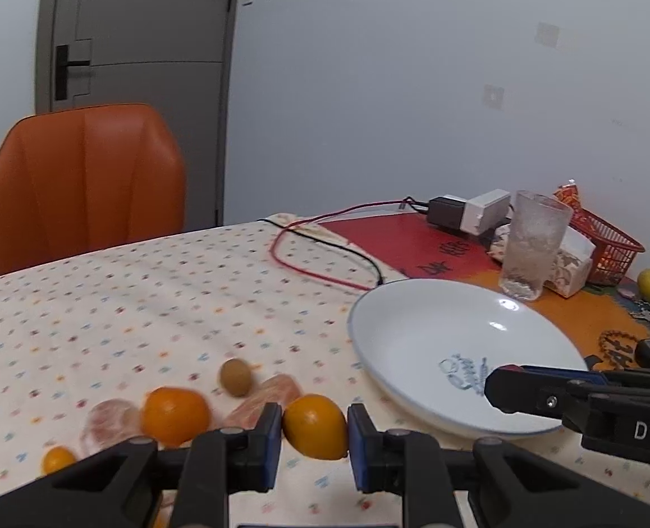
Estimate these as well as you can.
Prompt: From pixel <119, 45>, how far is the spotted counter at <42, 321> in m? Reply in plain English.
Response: About 1.613 meters, straight-line.

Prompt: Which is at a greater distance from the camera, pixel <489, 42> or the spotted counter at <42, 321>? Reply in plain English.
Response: The farther one is pixel <489, 42>.

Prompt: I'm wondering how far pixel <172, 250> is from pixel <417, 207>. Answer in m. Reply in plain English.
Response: About 0.424 meters.

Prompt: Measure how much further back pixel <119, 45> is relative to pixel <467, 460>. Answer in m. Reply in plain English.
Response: By about 1.361 meters.

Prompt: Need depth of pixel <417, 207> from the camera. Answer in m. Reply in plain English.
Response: Somewhere near 0.723 meters.

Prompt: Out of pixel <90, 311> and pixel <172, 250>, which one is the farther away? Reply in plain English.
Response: Pixel <172, 250>, by depth.

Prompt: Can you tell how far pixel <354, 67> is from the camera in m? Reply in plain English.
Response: I'd estimate 1.190 meters.

